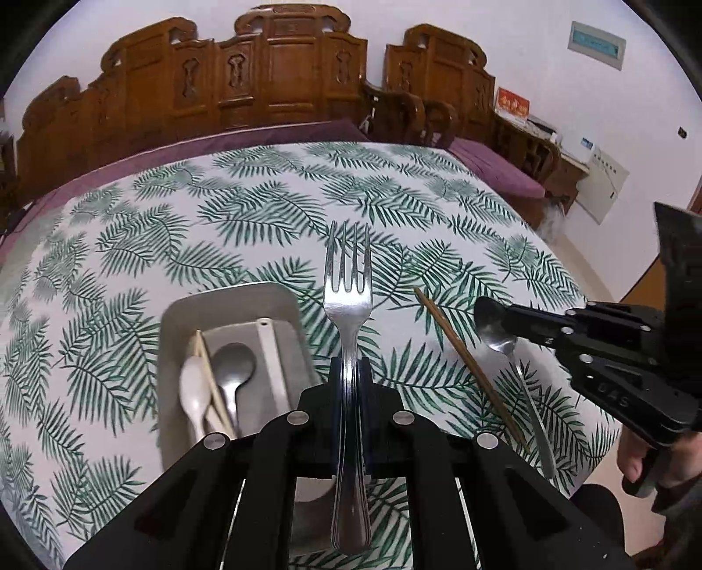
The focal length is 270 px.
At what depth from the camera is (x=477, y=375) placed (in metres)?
0.25

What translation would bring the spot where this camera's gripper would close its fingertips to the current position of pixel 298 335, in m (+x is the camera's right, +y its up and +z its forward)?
(-0.049, 0.000, 0.121)

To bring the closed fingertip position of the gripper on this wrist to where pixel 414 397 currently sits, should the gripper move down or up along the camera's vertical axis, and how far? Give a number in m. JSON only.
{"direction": "down", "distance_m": 0.056}

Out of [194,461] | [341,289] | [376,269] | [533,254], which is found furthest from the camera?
[533,254]

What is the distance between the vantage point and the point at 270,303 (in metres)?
0.24

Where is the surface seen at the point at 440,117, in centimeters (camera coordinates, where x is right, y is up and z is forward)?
(30.2, 61.2, 72.6)

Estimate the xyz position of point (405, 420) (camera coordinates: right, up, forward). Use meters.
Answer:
(0.017, -0.038, 0.078)

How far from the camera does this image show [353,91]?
99.5cm

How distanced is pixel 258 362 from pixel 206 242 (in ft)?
0.66

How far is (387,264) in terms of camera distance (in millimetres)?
335

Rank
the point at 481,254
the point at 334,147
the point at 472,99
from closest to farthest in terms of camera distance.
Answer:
the point at 481,254
the point at 334,147
the point at 472,99

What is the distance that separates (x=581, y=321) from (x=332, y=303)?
16.4 cm

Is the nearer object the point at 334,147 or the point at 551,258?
the point at 551,258

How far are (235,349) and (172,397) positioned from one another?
77 millimetres

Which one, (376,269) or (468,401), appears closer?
(468,401)

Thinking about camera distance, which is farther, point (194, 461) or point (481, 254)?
point (481, 254)

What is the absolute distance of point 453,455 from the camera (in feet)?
0.21

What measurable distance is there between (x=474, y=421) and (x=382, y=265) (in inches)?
8.27

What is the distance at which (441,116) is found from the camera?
2.352 ft

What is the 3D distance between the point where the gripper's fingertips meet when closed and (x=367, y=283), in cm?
4.9

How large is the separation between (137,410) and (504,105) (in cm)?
198.2

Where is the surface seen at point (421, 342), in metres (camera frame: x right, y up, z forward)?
(0.073, -0.045, 0.270)

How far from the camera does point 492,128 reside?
1.20 m

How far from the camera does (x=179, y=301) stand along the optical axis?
7.84 inches

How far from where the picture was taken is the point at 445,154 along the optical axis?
66.0cm

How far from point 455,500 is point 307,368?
0.20 metres

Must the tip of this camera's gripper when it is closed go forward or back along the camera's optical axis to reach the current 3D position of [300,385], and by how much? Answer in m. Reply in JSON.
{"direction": "forward", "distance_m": 0.095}
